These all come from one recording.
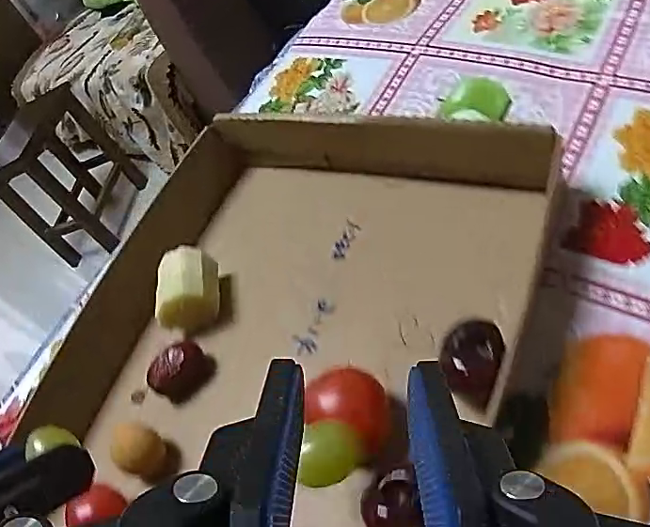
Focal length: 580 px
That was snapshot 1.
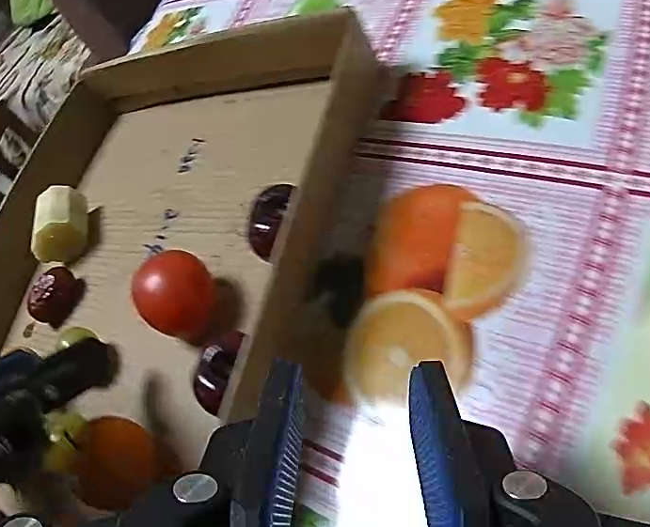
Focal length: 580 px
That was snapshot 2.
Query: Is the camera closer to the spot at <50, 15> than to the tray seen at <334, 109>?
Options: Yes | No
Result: No
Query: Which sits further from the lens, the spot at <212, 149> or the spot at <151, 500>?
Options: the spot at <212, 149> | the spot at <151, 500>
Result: the spot at <212, 149>
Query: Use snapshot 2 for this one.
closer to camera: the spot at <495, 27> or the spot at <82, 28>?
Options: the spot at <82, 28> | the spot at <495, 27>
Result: the spot at <495, 27>
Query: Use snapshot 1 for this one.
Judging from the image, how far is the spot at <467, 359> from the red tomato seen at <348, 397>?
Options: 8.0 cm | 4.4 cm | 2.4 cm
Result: 4.4 cm
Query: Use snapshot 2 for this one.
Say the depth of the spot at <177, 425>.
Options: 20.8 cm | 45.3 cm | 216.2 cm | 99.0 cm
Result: 20.8 cm
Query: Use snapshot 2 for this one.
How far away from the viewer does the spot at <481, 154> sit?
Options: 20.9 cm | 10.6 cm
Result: 20.9 cm
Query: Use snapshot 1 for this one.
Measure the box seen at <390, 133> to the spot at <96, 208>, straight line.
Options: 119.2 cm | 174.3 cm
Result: 174.3 cm
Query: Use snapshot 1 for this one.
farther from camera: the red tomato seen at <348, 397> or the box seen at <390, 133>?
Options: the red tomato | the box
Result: the box
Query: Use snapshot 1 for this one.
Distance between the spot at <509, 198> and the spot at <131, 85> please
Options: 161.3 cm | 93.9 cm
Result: 161.3 cm
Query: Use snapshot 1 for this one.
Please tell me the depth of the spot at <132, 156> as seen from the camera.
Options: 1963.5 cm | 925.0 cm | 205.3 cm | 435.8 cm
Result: 205.3 cm
